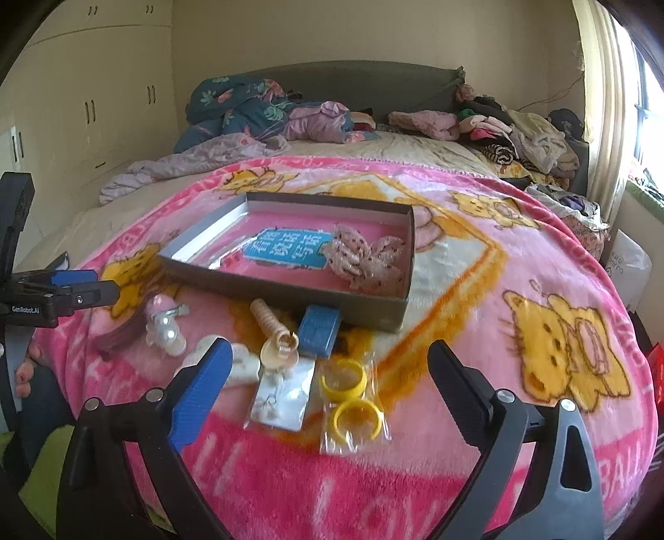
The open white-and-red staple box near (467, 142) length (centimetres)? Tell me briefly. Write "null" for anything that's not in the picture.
null
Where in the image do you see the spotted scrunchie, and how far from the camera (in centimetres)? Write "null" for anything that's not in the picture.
(365, 258), 27.1 centimeters
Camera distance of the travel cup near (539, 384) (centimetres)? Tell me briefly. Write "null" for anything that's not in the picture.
null
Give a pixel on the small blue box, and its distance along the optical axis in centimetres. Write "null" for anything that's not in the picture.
(320, 330), 21.0 centimeters
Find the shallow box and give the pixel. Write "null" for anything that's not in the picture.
(286, 291)
